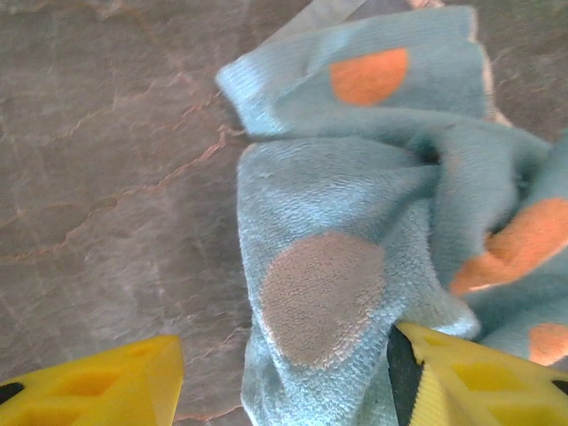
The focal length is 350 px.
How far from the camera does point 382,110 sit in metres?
0.14

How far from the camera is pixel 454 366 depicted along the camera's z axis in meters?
0.07

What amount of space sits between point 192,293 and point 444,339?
11.0 centimetres

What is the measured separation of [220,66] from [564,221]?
0.444 ft

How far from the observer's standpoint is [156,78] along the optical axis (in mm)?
147

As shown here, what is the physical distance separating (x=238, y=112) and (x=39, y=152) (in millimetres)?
83

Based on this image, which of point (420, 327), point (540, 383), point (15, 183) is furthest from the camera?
point (15, 183)

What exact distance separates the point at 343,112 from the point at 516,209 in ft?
0.24

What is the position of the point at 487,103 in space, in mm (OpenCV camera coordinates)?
(104, -55, 174)

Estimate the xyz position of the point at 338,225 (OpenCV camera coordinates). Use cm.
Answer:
(1.7, 0.4, 10.4)

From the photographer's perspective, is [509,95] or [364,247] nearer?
[364,247]

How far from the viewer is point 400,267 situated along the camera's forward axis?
0.304 ft

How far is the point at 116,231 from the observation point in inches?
5.83

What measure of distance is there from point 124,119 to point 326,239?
0.10 metres

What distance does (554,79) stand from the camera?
0.19 m

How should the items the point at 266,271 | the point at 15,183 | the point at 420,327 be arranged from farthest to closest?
the point at 15,183 > the point at 266,271 > the point at 420,327

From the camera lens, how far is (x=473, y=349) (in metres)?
0.07

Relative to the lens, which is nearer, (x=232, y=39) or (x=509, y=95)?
(x=232, y=39)

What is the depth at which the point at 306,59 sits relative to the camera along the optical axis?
14.4cm

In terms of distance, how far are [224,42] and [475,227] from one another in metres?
0.12

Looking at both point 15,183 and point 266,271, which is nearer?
point 266,271

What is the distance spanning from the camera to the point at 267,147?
0.12 meters

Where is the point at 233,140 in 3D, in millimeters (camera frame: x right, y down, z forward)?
(-20, -33, 156)
